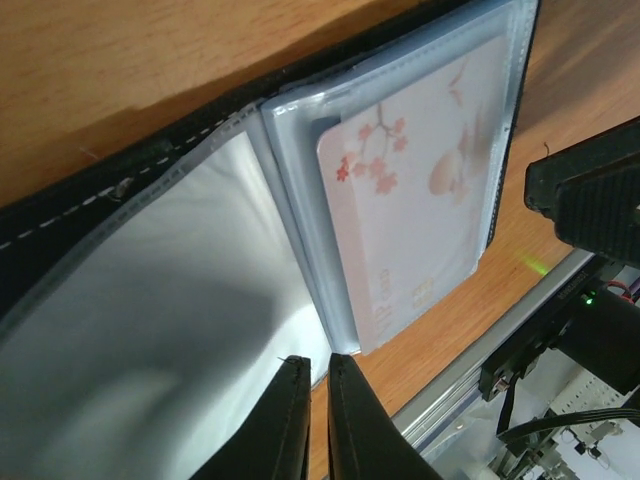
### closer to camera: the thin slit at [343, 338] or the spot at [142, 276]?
The closer one is the spot at [142, 276].

